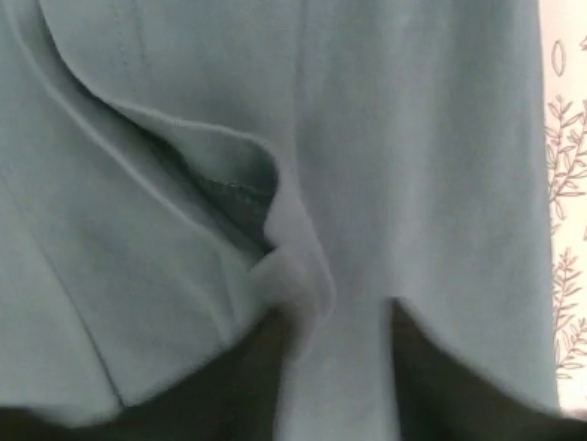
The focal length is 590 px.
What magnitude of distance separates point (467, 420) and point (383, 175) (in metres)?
0.12

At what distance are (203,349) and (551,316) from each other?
0.418 feet

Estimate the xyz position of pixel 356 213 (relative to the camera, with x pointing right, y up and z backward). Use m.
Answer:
(0.021, 0.002, -0.193)

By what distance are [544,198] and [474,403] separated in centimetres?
13.8

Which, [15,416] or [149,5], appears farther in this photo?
[149,5]

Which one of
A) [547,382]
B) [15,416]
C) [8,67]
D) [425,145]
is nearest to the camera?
[15,416]

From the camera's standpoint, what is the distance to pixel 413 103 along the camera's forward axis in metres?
0.18

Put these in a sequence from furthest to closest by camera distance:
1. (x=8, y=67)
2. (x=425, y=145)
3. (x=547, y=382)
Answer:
1. (x=547, y=382)
2. (x=425, y=145)
3. (x=8, y=67)

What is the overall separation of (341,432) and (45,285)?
0.366 feet

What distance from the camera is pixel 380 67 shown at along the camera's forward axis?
0.18 metres

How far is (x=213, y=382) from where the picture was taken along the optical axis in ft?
0.30

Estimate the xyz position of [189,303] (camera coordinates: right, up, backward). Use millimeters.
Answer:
(-31, -25, -179)

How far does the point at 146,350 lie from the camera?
0.598 ft

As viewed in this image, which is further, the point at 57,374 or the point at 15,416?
the point at 57,374

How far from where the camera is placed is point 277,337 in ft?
0.39

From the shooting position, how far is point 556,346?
213 mm

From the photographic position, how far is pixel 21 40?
16.5 cm

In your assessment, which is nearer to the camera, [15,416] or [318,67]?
[15,416]

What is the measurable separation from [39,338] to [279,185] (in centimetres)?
8.6

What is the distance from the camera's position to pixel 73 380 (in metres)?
0.18

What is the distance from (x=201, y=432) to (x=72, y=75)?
13.0cm

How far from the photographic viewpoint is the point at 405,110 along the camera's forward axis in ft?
0.60

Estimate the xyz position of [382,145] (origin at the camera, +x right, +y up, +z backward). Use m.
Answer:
(0.028, 0.024, -0.185)
